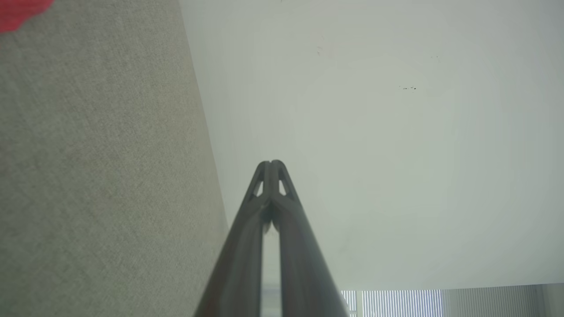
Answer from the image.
Please report the distance between the lens and point [379, 35]. (in m) Answer in a sentence.
From where the picture was taken, point [379, 35] is about 0.506 m away.

Point [283, 30] nearer to the lens than point [50, 250]? (yes/no)
No.

Which object has the greater depth, point [438, 204] or point [151, 130]? Answer in a sentence.
Out of point [438, 204] and point [151, 130], the one further from the camera is point [438, 204].

need distance point [151, 130] to point [50, 250]
(in m) Answer in a sentence.
The vector from point [151, 130] to point [50, 250] has a length of 0.131 m.

So how far is point [113, 58] from point [379, 35] in m? Answer in a sentence.
The real-world distance between point [113, 58] and point [379, 35] is approximately 0.538 m.

Depth to point [332, 30], please. (in m) Answer in a sentence.
Seen from the camera, point [332, 30] lies at a depth of 0.501 m.

For the log: distance between point [332, 30] and point [283, 30] in m? Answer in a sentence.
A string stretched from point [332, 30] to point [283, 30] would measure 0.116 m.

